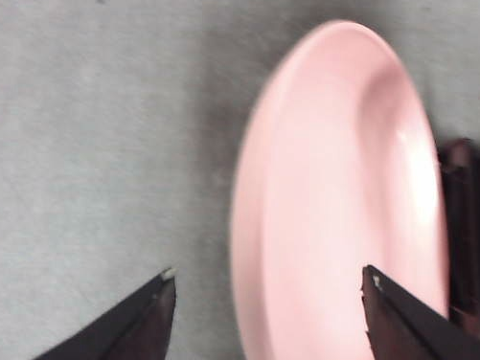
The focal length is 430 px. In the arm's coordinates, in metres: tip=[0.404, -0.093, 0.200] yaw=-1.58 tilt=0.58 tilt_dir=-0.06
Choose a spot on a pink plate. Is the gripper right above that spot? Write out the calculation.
Pink plate: pixel (336, 191)
Where the gripper would land: (271, 279)
Offset right in the picture ~ 0.041 m
Offset up in the picture ~ 0.046 m
Picture right, in the arm's axes = (cos(yaw), sin(yaw)) = (cos(-1.58), sin(-1.58)) = (-0.009, -1.000)
Picture up, in the arm's axes = (-sin(yaw), cos(yaw)) = (1.000, -0.009)
Move = offset right * picture right + offset up * picture up = 0.041 * (-0.009, -1.000) + 0.046 * (1.000, -0.009) = (0.046, -0.041) m
Goal = tip + move = (0.404, -0.093) + (0.046, -0.041) = (0.450, -0.134) m
Distance to move = sqrt(0.046**2 + (-0.041)**2) = 0.062 m
Lined up (within 0.02 m)? 0.062 >= 0.02, so no
